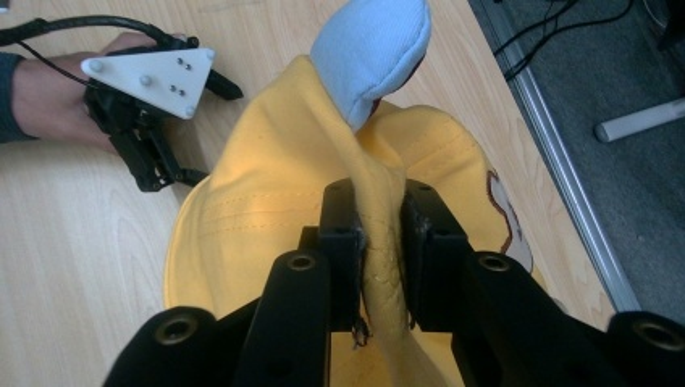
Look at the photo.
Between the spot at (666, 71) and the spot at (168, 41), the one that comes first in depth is the spot at (168, 41).
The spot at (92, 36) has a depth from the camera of 36.3 cm.
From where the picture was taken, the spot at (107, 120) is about 27.1 cm away.
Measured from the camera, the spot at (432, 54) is 43.7 cm away.
